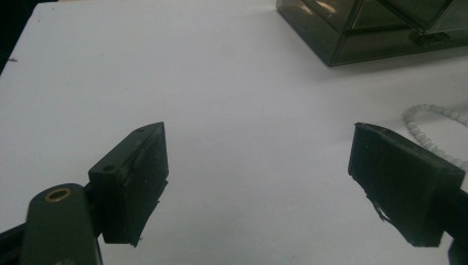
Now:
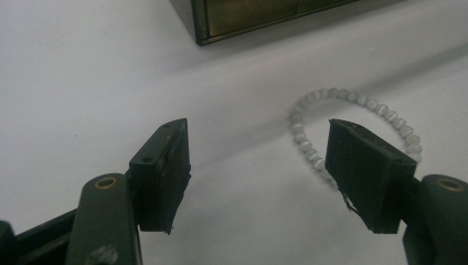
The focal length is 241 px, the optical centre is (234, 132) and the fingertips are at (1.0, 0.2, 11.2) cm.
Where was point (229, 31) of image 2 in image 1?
[352, 59]
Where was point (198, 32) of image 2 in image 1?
[334, 56]
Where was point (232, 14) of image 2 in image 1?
[359, 47]
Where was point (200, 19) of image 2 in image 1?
[339, 47]
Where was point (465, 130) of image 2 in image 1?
out of view
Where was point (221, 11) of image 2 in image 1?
[353, 44]
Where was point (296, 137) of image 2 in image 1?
[413, 133]
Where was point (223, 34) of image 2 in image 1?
[348, 60]
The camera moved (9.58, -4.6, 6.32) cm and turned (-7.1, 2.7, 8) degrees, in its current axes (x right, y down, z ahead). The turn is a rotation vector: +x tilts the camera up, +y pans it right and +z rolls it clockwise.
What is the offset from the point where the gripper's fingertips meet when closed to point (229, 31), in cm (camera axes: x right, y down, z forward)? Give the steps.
In image 1: (352, 59)
Lens distortion: small
Corrected for the turn = (352, 59) rotated by (7.1, -2.7, -8) degrees = (330, 11)
Parallax in x = 330 - 229 = 101 px
Pixels from centre = 330 - 234 = 96 px
Depth = (focal length · move right - pixels from centre · move ahead) / parallax = (241 · 9.58 - 96 · 6.32) / 101 = (2308.78 - 606.72) / 101 = 1702.06 / 101 = 16.9 cm
Right of the camera = (x - centre x) · depth / focal length = (229 - 234) · 16.9 / 241 = -0.4 cm
Down from the camera = (y - centre y) · depth / focal length = (31 - 132) · 16.9 / 241 = -7.1 cm
Offset = (right, down, depth) - fingertips = (-0.4, -7.1, 16.9) - (1.0, 0.2, 11.2) = (-1.4, -7.3, 5.7) cm
Between the fingers? no
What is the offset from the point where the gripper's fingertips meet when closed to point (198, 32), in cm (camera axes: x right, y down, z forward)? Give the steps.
In image 1: (334, 56)
Lens distortion: small
Corrected for the turn = (334, 56) rotated by (7.1, -2.7, -8) degrees = (312, 10)
Parallax in x = 312 - 198 = 114 px
Pixels from centre = 312 - 234 = 78 px
Depth = (focal length · move right - pixels from centre · move ahead) / parallax = (241 · 9.58 - 78 · 6.32) / 114 = (2308.78 - 492.96) / 114 = 1815.82 / 114 = 15.9 cm
Right of the camera = (x - centre x) · depth / focal length = (198 - 234) · 15.9 / 241 = -2.4 cm
Down from the camera = (y - centre y) · depth / focal length = (32 - 132) · 15.9 / 241 = -6.6 cm
Offset = (right, down, depth) - fingertips = (-2.4, -6.6, 15.9) - (1.0, 0.2, 11.2) = (-3.4, -6.8, 4.7) cm
Between the fingers? no
